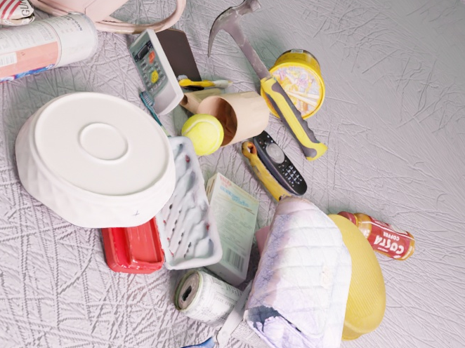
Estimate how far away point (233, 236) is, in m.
0.924
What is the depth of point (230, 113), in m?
1.023
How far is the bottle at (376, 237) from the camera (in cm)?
115.8
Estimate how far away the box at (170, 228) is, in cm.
85.3
